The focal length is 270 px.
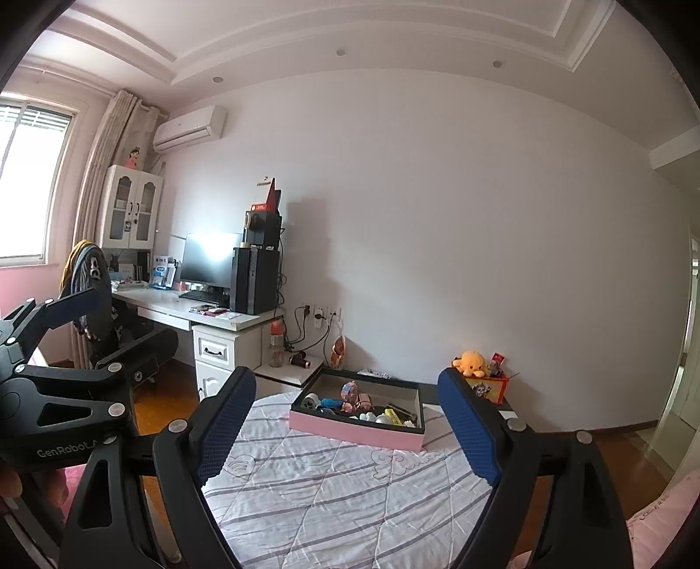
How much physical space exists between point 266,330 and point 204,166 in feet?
4.881

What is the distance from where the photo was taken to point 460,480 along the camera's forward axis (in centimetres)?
37.0

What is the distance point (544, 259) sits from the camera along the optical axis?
1.337 m

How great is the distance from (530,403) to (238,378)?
1953mm

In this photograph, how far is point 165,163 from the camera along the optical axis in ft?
6.293

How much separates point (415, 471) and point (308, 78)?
2.380m

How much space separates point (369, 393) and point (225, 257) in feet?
4.460

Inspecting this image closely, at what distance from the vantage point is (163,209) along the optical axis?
194.2 centimetres

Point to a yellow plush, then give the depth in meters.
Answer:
(473, 363), 1.303 meters

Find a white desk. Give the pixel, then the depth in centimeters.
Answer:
(174, 306), 138.9 centimeters

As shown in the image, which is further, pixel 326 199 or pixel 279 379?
pixel 326 199

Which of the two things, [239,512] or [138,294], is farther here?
[138,294]

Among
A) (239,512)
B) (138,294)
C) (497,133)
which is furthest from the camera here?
(138,294)

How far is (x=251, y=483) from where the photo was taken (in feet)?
1.101

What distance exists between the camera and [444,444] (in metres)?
0.487

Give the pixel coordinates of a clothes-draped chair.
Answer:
[88, 285]

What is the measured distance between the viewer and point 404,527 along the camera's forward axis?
0.897ft

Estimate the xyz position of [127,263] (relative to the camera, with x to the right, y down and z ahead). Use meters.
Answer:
(-1.959, -0.325, 1.835)

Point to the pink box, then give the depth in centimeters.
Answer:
(354, 430), 49.2 centimeters

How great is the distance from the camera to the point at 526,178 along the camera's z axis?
1.318 meters

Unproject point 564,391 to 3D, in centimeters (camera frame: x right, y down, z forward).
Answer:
(153.0, 63.7, 133.5)
